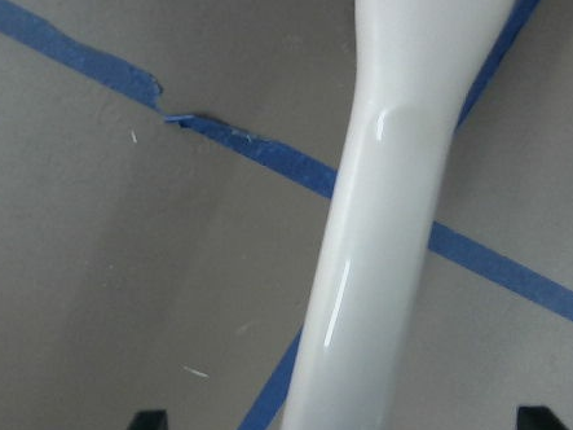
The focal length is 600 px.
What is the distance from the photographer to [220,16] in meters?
0.178

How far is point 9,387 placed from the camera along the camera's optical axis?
0.770ft

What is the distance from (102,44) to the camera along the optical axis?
18.3 cm

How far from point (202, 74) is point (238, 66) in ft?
0.038

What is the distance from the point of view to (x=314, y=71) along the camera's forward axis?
18.2 cm

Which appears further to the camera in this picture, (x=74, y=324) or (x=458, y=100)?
(x=74, y=324)

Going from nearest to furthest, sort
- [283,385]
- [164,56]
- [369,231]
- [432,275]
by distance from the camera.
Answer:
1. [369,231]
2. [164,56]
3. [432,275]
4. [283,385]

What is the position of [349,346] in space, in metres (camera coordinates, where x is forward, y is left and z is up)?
(0.136, -0.014, -0.030)

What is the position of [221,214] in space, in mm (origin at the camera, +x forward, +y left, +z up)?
(202, 22, 0)

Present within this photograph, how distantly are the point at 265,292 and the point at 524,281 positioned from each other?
9.0 cm

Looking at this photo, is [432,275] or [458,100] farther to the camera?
[432,275]

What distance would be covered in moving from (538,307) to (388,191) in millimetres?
108

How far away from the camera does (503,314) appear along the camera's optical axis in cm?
21.0

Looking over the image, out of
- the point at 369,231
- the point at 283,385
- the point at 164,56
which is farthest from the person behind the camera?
the point at 283,385

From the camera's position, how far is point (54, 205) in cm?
20.4

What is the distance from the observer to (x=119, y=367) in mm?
228

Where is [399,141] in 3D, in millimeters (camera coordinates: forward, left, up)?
(132, -25, 16)

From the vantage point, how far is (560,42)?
0.174m

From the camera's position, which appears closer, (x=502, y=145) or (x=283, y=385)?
(x=502, y=145)

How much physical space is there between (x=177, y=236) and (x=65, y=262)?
0.042 metres

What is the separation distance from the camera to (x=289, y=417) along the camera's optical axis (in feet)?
0.478

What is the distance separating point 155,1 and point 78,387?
14.7 cm

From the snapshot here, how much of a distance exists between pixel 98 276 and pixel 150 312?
0.88 inches
